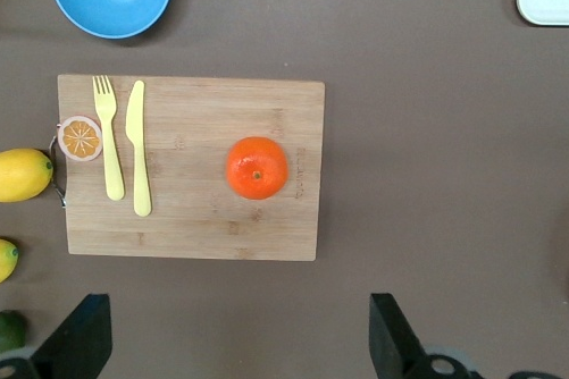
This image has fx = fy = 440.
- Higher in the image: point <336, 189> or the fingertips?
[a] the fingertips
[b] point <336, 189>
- b
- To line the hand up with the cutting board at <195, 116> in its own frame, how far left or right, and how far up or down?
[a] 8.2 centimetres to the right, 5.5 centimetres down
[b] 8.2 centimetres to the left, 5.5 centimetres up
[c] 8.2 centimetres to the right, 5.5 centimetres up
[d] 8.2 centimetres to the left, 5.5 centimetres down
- b
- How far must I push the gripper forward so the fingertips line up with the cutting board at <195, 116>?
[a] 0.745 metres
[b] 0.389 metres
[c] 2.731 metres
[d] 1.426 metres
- b
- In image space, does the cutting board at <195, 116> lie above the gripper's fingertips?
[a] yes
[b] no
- a
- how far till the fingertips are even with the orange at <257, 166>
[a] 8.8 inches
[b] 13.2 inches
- b
